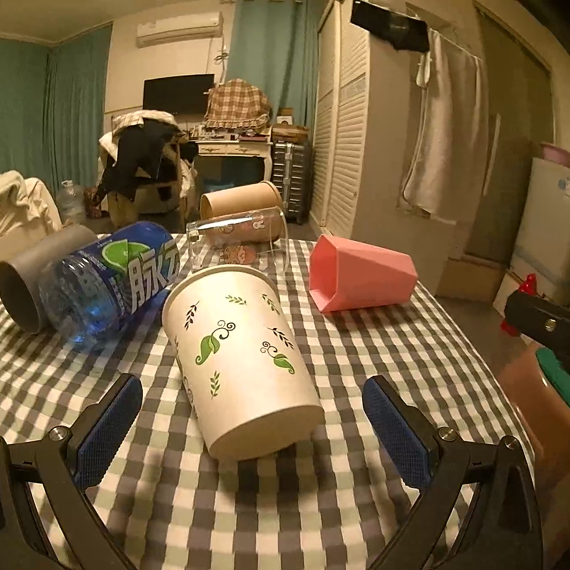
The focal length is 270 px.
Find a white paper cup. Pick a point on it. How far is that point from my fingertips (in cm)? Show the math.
Where the fingertips would meet: at (251, 371), depth ≈ 13.1 cm
White paper cup: at (247, 382), depth ≈ 9.8 cm
Forward = object depth - fingertip depth = 9.8 - 13.1 = -3.3 cm
Right of the fingertips ≈ -0.1 cm
Down from the fingertips ≈ -0.4 cm
Total distance = √(forward² + right² + down²) = √((-3.3)² + (-0.1)² + (-0.4)²) = 3.3 cm
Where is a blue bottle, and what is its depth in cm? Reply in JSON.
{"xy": [99, 287], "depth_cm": 15.0}
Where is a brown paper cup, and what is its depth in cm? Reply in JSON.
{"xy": [255, 197], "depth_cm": 31.7}
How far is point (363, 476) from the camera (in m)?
0.107
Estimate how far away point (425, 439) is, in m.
0.061
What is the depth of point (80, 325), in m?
0.154
